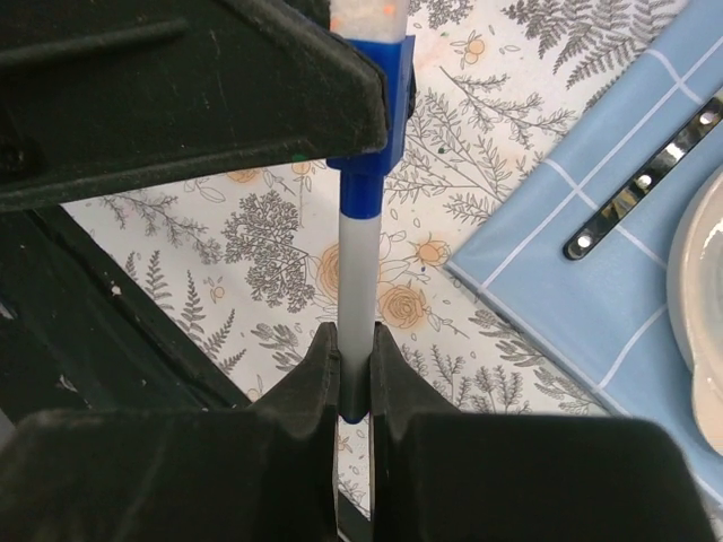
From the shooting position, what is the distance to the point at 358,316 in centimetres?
11.1

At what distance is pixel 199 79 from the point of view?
0.245 ft

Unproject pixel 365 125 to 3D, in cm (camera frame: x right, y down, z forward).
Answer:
(0.1, -2.5, 7.3)

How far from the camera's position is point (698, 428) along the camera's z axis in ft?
0.766

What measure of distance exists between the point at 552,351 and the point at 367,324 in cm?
17.3

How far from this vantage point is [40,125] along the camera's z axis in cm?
8.3

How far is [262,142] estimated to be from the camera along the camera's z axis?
0.256ft

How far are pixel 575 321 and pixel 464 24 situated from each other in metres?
0.197

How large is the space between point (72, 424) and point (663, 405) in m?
0.283

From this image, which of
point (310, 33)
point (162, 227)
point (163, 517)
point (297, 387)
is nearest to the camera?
point (163, 517)

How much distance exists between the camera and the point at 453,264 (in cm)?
26.5

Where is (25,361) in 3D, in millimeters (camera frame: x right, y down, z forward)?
(-252, 64, 329)

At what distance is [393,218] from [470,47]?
119 millimetres

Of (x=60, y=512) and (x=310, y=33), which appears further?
(x=310, y=33)

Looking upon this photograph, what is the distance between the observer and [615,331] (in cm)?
25.0

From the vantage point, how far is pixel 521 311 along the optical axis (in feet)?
0.833

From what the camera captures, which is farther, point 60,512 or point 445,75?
point 445,75

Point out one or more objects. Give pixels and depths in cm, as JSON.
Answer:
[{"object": "white pen", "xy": [358, 259], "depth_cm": 10.2}]
